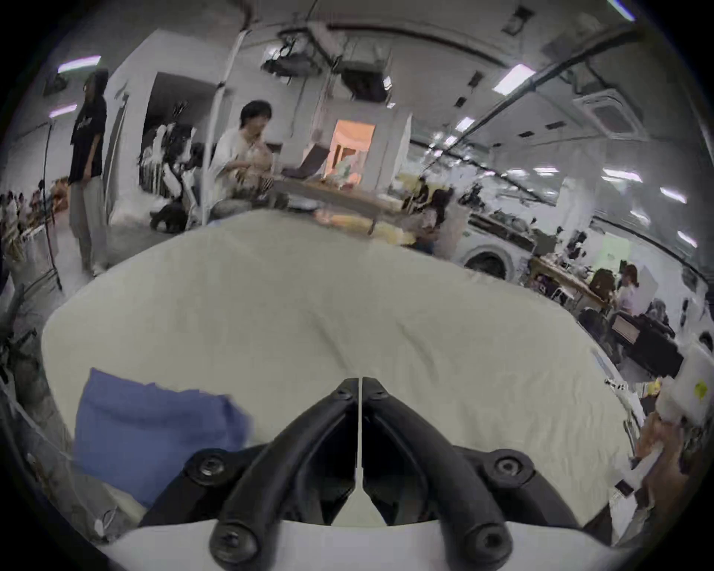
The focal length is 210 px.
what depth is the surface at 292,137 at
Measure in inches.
It's roughly 180.8 inches from the lens.
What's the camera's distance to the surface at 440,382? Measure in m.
Maybe 0.318 metres.
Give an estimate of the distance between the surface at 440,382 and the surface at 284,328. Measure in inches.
That's roughly 11.1 inches.
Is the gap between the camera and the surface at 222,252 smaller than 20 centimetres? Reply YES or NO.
NO
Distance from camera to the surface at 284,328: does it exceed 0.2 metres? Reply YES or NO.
YES
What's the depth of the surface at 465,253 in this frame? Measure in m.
That's 1.285 metres.
